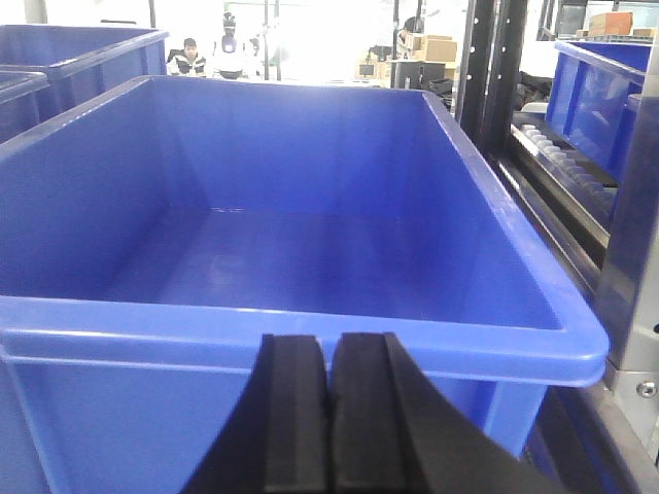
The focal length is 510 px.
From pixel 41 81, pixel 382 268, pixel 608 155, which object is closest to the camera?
pixel 382 268

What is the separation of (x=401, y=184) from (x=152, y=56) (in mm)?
571

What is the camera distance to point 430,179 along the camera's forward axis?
1.669ft

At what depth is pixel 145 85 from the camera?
58.6 centimetres

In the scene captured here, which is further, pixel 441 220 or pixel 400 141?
pixel 400 141

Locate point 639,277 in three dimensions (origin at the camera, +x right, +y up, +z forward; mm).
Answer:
(219, -33, 360)

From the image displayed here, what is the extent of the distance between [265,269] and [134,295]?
0.434 ft

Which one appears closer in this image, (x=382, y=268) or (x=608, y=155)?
(x=382, y=268)

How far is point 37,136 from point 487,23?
2.569ft

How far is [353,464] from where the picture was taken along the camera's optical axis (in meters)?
0.072

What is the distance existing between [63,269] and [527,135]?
0.899m

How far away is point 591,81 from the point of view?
880mm

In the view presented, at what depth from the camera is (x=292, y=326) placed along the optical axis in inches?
7.97

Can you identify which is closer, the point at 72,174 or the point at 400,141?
the point at 72,174

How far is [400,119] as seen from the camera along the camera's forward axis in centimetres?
62.3

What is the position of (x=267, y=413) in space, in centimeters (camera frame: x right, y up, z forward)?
(-1.0, -3.0, 8.2)

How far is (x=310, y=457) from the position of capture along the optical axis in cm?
7.1

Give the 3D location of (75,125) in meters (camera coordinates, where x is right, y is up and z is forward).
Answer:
(-0.215, 0.090, 0.438)

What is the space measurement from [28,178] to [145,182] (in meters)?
0.219

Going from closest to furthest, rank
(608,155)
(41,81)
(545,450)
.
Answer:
1. (545,450)
2. (41,81)
3. (608,155)

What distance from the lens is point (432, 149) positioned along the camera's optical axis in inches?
20.21

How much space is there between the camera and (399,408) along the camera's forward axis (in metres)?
0.083

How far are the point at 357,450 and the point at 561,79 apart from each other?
1.073 metres
